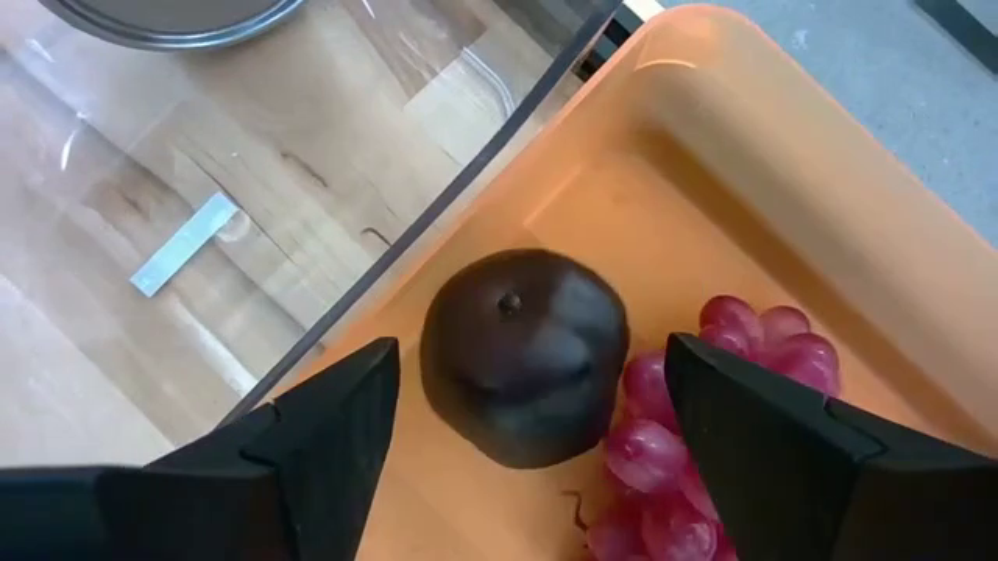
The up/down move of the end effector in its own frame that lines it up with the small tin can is 0.07 m up.
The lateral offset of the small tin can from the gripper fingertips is 0.12 m to the left.
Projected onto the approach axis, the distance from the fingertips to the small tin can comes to 0.07 m.
